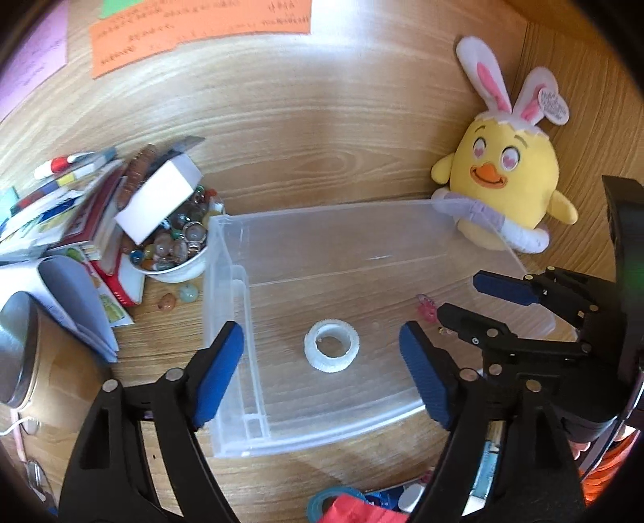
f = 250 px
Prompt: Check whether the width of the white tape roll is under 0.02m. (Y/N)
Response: N

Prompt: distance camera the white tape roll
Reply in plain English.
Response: 0.178m from the camera.

